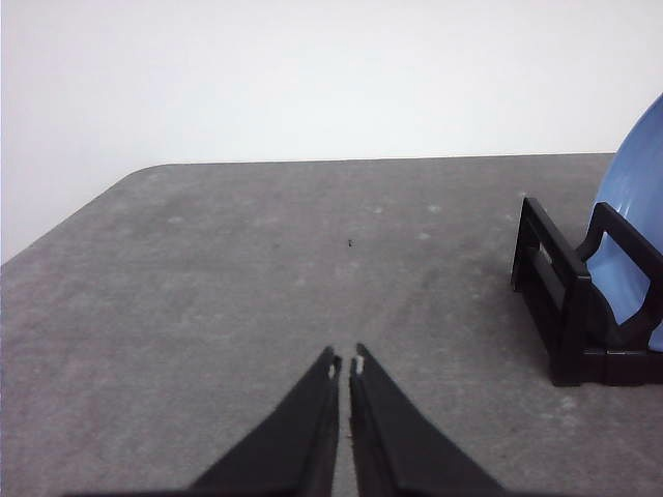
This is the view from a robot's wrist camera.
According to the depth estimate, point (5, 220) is 79.3 cm from the camera.
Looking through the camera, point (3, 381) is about 32.1 cm away.
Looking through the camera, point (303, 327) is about 35.8 cm away.
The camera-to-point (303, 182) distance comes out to 65.3 cm.
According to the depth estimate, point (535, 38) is 63.6 cm from the camera.
